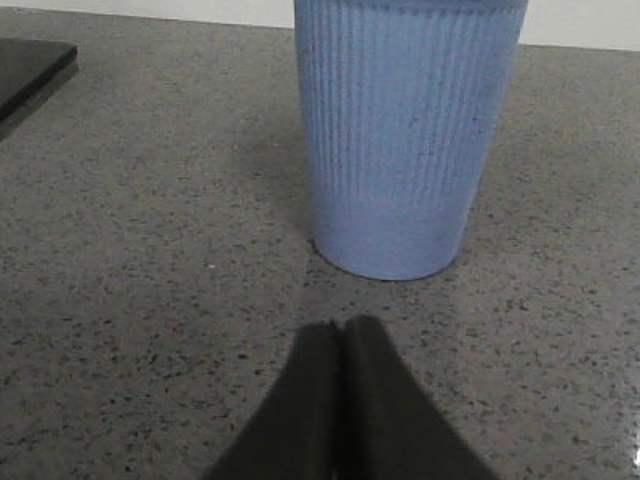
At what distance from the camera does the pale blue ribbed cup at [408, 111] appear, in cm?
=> Around 23.8 cm.
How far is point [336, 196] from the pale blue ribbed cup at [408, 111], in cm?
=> Around 4.1 cm.
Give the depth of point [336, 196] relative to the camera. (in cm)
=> Around 26.2 cm.
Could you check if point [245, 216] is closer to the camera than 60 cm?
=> Yes.
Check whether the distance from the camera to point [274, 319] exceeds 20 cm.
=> Yes.
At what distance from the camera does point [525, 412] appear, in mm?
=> Around 230 mm.
